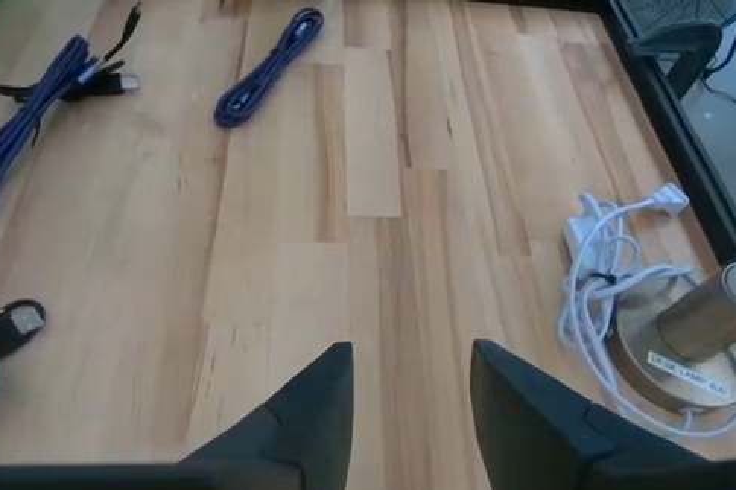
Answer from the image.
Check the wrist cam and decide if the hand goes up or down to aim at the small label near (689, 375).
Down
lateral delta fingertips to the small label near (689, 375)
192 mm to the right
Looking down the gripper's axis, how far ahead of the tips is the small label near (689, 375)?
174 mm
